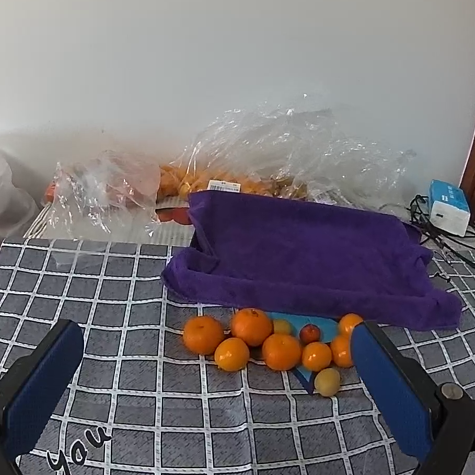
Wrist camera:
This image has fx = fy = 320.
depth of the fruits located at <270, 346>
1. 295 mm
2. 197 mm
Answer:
1
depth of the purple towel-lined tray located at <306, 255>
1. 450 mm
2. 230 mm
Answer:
1
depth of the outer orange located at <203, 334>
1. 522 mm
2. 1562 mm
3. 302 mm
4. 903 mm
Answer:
3
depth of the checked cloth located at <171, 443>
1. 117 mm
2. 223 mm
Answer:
2
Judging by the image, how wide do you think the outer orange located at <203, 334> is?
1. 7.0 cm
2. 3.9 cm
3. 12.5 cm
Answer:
2
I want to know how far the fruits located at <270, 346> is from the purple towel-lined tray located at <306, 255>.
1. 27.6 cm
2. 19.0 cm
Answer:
2
